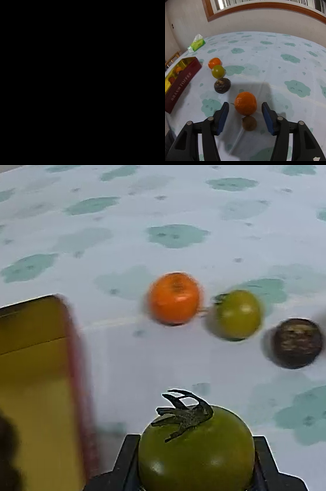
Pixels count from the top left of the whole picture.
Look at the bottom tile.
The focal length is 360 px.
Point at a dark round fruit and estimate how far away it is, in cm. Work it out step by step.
Position in the image: (298, 343)
Edges: (297, 318), (297, 368)
Apparent size = 368 - 318 = 50 px
Actual size ~ 3.6 cm
Distance = focal length * actual size / apparent size = 360 * 3.6 / 50 = 25.9 cm
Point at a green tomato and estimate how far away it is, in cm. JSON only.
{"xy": [195, 465], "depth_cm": 9.7}
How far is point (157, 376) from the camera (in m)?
0.258
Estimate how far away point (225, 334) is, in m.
0.279
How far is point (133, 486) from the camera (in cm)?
9.7
